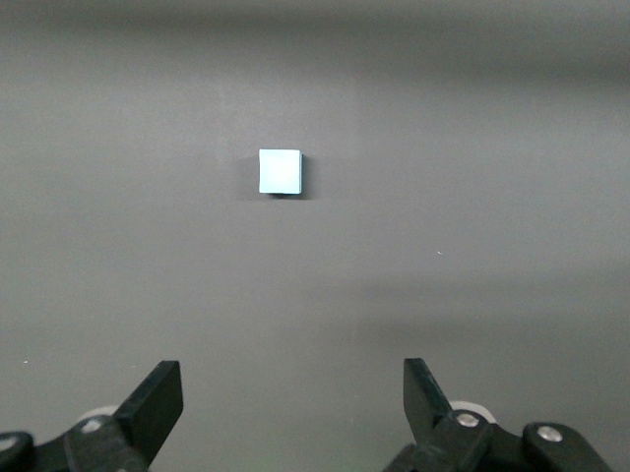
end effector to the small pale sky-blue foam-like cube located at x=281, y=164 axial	0.392 m
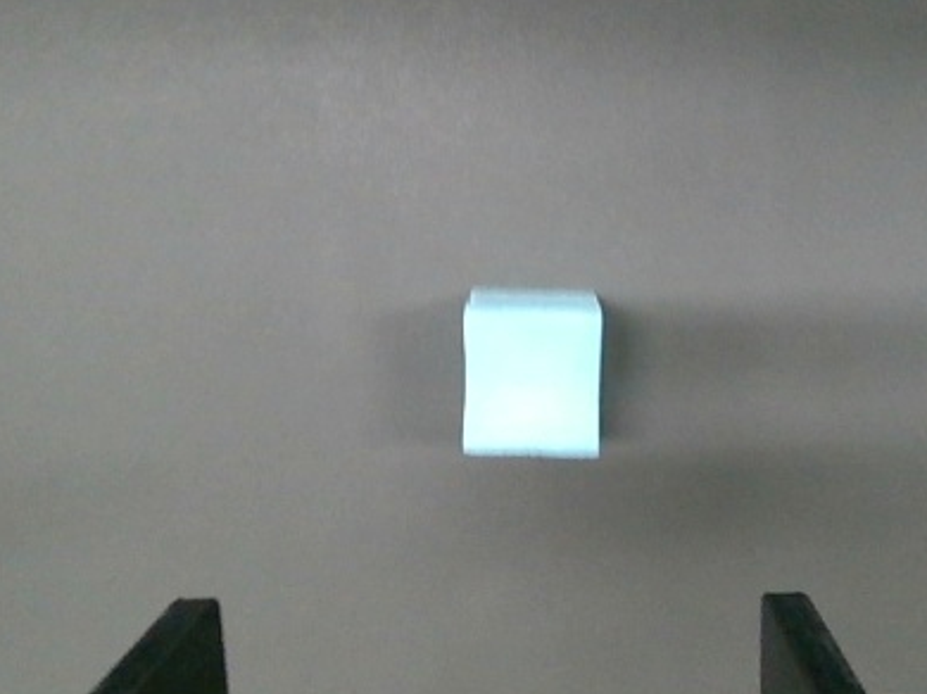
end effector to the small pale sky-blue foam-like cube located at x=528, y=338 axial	0.222 m
